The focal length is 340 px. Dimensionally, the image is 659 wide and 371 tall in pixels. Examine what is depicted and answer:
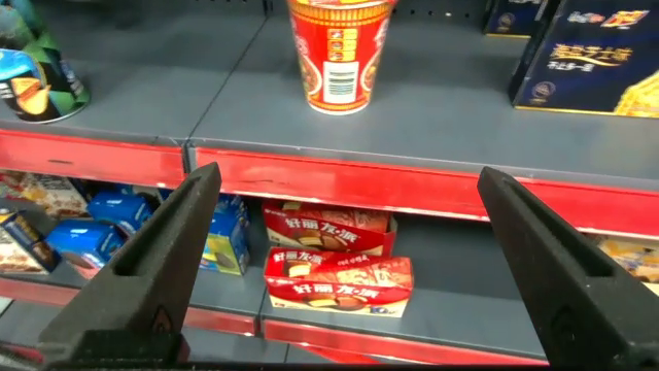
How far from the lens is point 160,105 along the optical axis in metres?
0.341

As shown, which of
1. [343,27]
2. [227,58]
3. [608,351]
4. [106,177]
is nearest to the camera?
[608,351]

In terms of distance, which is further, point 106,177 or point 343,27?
point 106,177

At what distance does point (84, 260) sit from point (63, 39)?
0.360 metres

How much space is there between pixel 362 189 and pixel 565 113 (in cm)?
21.9

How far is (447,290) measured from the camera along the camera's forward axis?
2.077 feet

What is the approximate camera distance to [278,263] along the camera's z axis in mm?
554

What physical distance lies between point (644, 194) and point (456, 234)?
450 millimetres

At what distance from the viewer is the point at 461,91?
0.355 metres

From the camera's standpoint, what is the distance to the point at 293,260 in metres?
0.556

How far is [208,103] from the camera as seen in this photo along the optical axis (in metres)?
0.343

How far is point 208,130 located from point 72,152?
0.442 ft

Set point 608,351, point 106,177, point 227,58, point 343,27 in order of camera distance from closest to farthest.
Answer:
point 608,351 < point 343,27 < point 106,177 < point 227,58

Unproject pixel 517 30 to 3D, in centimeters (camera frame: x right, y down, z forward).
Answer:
(25.1, -20.5, 44.3)

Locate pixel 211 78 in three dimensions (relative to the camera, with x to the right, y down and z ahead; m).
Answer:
(-0.130, -0.118, 0.376)

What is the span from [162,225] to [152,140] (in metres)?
0.257

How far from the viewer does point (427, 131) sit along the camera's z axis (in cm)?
30.9

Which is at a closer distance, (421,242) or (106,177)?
(106,177)

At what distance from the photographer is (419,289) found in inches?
24.89

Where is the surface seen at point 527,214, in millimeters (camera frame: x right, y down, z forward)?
(57, 9, 95)

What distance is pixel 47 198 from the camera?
0.675 metres

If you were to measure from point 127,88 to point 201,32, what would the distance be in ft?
0.470

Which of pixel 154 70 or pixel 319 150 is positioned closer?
pixel 319 150
